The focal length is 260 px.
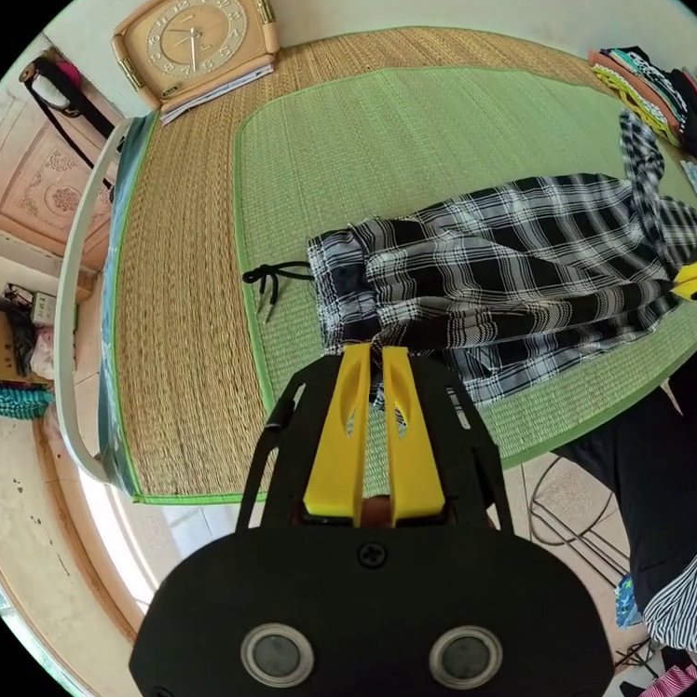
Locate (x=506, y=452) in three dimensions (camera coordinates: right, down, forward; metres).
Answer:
(0.168, 0.111, 0.235)

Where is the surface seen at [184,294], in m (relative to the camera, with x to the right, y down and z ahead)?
(-0.235, -0.077, 0.334)

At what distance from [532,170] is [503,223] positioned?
154 millimetres

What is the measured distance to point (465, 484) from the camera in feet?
0.204

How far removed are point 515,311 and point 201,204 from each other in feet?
1.551

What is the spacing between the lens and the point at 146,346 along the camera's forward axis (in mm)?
333

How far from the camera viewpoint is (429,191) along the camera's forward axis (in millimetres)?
301

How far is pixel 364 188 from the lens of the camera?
0.315 meters

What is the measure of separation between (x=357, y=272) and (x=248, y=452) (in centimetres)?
24.0

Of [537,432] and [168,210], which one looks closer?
[537,432]

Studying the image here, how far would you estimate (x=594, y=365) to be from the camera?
0.746 feet

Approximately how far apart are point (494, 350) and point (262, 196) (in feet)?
1.201

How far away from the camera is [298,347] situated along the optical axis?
294mm

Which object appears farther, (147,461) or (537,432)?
(147,461)

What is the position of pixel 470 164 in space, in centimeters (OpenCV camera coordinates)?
(16.9, -26.8, 30.0)

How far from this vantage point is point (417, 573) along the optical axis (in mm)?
40

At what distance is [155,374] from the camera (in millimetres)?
324

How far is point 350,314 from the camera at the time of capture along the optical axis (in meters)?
0.262

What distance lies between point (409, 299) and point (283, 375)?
0.160 metres

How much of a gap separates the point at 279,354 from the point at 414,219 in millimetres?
224
